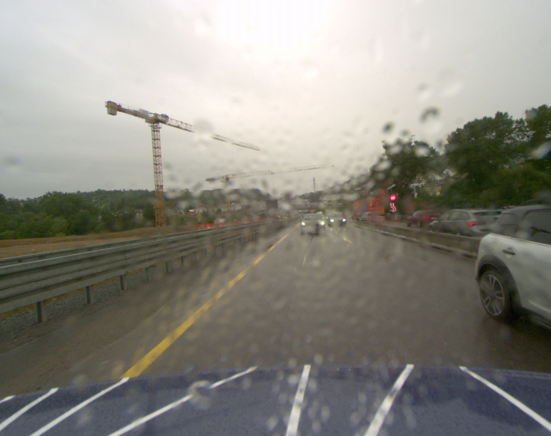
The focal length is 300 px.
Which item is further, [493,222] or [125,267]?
[125,267]

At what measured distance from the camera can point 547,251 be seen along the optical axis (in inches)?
165

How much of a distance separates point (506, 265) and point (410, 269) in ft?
15.4

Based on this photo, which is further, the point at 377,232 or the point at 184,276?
the point at 377,232

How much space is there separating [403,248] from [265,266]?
620cm

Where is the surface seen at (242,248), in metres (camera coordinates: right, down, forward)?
(-1.55, 1.54, 15.61)

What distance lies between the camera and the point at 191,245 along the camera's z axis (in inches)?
413

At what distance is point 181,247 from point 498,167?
84005 mm

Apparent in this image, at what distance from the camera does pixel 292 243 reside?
1679cm

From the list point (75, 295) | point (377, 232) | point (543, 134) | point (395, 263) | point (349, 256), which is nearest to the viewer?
point (75, 295)

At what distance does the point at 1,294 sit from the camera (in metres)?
4.57

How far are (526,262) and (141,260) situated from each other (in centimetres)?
759

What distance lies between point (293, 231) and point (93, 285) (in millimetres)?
22466

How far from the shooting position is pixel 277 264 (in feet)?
33.1

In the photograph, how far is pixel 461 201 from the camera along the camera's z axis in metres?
71.4

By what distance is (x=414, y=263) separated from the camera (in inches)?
349

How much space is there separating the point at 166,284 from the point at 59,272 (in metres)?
2.99

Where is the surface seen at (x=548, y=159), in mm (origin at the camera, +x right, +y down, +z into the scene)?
(62021, -13247, 61925)

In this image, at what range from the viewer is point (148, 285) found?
26.9 ft

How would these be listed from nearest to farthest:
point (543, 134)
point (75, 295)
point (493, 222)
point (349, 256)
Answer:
point (493, 222)
point (75, 295)
point (349, 256)
point (543, 134)

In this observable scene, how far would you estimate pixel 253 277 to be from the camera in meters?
8.18

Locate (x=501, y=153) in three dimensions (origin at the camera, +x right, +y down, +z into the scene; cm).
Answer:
(5463, -1551, 6723)

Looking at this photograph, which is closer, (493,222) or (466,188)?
(493,222)
